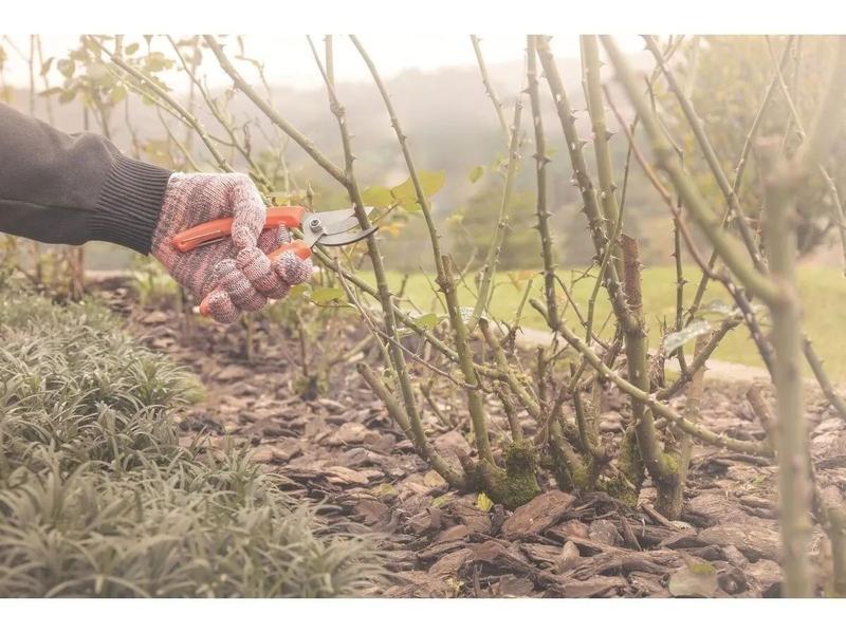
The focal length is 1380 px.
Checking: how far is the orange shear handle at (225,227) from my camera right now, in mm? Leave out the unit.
1315
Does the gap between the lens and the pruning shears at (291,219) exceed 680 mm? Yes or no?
yes
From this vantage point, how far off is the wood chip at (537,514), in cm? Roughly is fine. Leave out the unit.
133
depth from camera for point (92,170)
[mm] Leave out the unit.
1294
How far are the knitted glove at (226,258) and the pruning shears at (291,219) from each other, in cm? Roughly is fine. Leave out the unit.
7
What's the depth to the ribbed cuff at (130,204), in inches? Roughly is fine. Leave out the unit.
52
